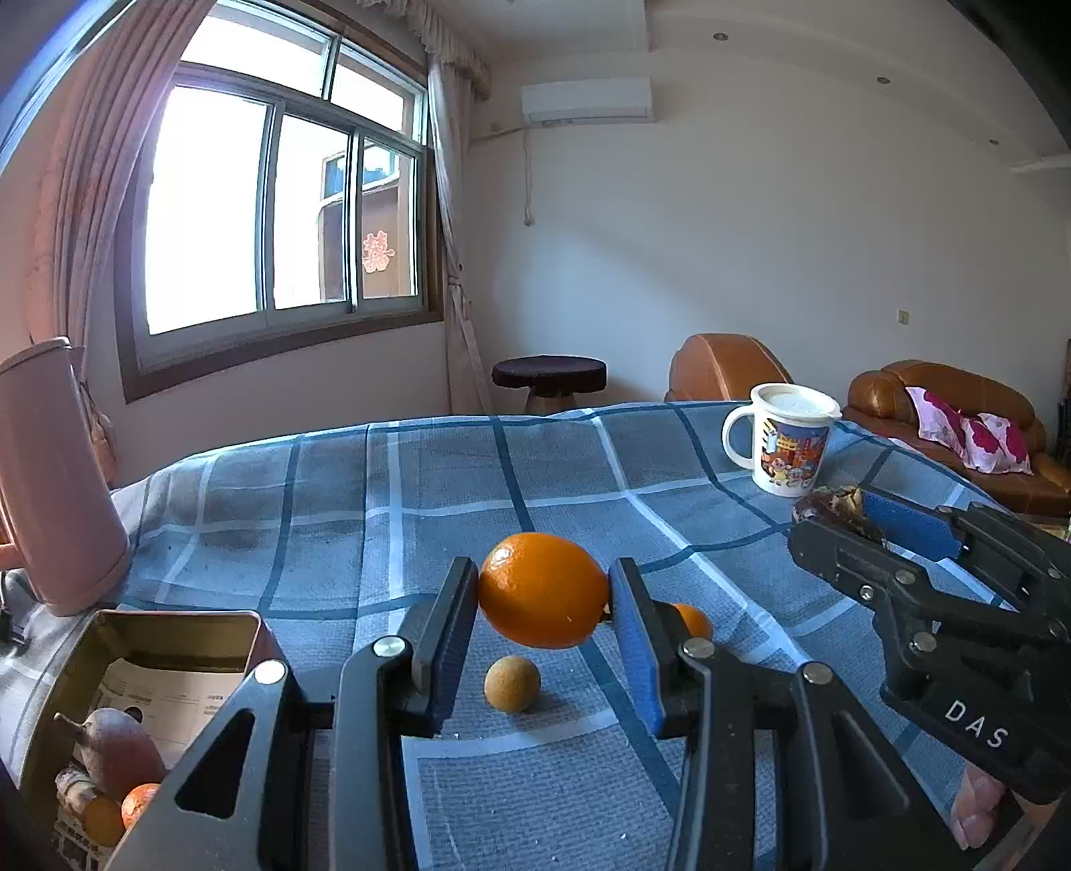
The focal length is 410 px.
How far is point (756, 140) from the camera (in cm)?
166.7
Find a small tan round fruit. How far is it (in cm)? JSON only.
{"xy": [513, 684], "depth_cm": 16.7}
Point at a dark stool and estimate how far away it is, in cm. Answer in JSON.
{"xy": [549, 379], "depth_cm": 207.1}
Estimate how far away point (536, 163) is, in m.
2.085
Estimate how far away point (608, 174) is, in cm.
201.6
